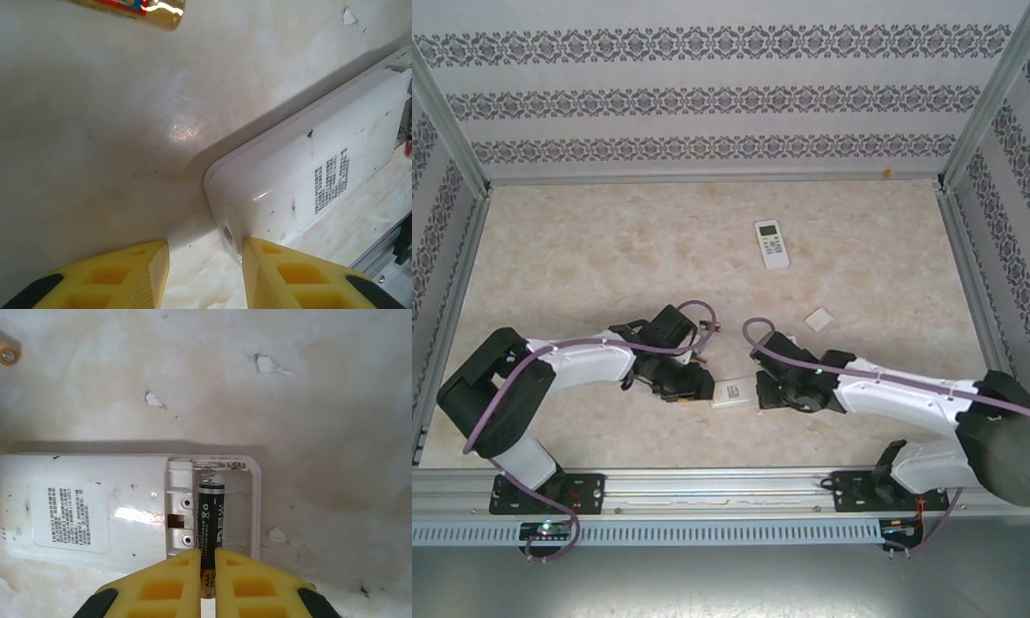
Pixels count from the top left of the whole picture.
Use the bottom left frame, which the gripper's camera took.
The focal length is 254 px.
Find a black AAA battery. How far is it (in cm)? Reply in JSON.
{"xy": [211, 518], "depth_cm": 9.6}
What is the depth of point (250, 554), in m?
0.11
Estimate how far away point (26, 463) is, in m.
0.12
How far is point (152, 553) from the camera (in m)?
0.10
